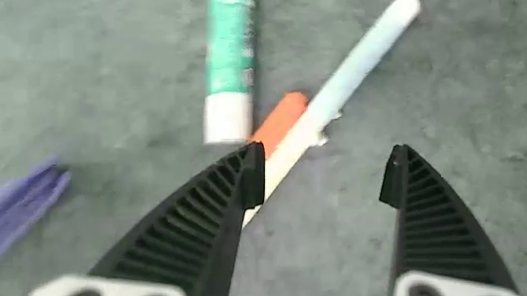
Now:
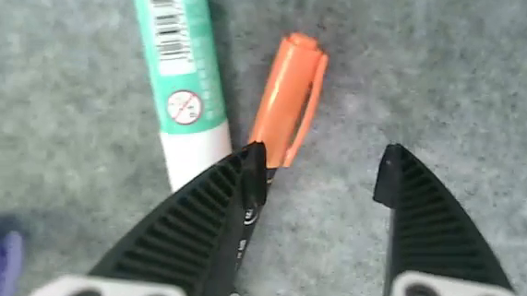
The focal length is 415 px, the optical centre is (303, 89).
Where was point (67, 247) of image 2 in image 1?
[96, 210]
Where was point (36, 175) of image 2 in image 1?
[91, 152]
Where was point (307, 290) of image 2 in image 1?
[264, 256]
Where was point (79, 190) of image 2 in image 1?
[117, 165]
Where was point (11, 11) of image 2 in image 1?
[107, 43]
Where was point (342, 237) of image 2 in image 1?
[293, 212]
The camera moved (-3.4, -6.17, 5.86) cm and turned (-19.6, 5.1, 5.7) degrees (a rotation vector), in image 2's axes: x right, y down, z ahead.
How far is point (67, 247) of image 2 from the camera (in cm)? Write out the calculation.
In image 1: (96, 210)
Lens distortion: small
Without the rotation = (96, 210) rotated by (19.6, -5.1, -5.7) degrees = (65, 89)
Parallax in y = 89 - 247 = -158 px
Pixels from centre = 89 - 89 = 0 px
Depth = (focal length × move down - pixels from centre × move ahead) / parallax = (415 × (-6.17) - 0 × 5.86) / (-158) = (-2560.55 - 0) / (-158) = -2560.55 / (-158) = 16.2 cm
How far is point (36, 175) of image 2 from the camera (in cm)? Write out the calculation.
In image 1: (91, 152)
Lens distortion: small
Without the rotation = (91, 152) rotated by (19.6, -5.1, -5.7) degrees = (43, 32)
Parallax in y = 32 - 175 = -143 px
Pixels from centre = 32 - 89 = -57 px
Depth = (focal length × move down - pixels from centre × move ahead) / parallax = (415 × (-6.17) - (-57) × 5.86) / (-143) = (-2560.55 - (-334.02)) / (-143) = -2226.53 / (-143) = 15.6 cm
